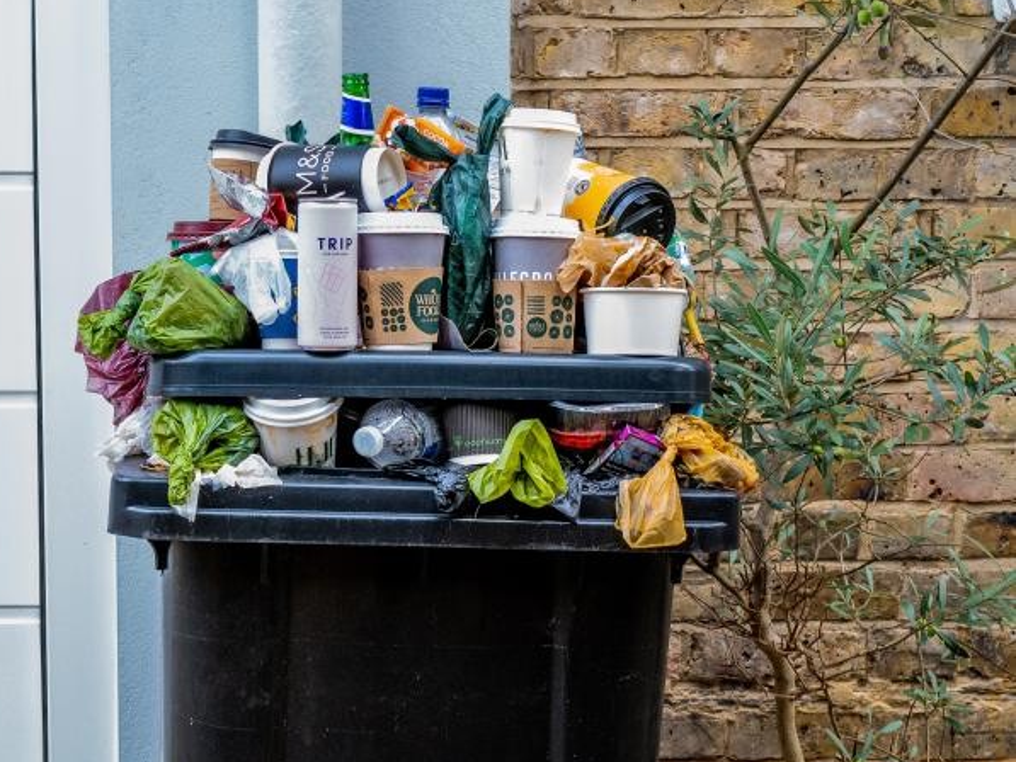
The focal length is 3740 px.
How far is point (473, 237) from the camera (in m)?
3.42
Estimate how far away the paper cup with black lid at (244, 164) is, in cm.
358.2
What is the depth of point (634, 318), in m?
3.36
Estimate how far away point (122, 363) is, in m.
3.50
